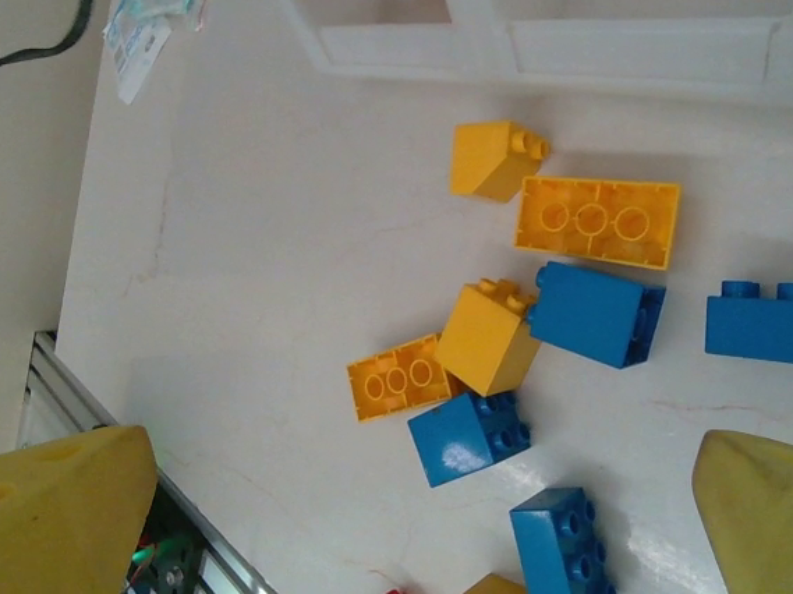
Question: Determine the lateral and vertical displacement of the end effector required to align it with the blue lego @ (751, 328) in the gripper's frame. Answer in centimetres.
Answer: The alignment correction needed for the blue lego @ (751, 328) in the gripper's frame is 10.4 centimetres right and 2.4 centimetres down.

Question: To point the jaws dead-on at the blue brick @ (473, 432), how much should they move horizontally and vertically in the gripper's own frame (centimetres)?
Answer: Move the gripper 2.2 centimetres right and 9.9 centimetres down.

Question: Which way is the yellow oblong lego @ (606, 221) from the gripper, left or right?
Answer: Right, judging by the image.

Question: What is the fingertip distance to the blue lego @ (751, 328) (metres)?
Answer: Estimated at 0.131 metres.

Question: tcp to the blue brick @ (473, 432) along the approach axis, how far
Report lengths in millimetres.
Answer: Something like 107 millimetres.

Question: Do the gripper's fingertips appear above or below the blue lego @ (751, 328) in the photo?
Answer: In the photo, the gripper's fingertips are below the blue lego @ (751, 328).

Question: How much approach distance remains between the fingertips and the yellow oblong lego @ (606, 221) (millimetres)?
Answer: Approx. 128 millimetres.

